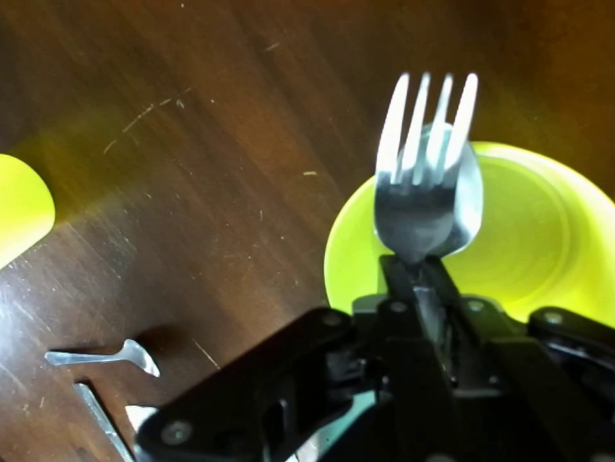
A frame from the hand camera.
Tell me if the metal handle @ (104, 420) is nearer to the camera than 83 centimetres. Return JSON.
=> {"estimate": true}
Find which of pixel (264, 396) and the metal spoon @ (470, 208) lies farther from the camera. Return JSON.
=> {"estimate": "metal spoon @ (470, 208)"}
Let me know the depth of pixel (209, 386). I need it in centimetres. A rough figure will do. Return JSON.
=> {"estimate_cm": 10}
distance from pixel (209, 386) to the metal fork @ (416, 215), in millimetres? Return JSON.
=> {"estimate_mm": 94}
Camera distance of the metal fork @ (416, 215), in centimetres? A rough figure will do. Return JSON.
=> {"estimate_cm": 16}
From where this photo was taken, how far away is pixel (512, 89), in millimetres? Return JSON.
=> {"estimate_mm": 186}
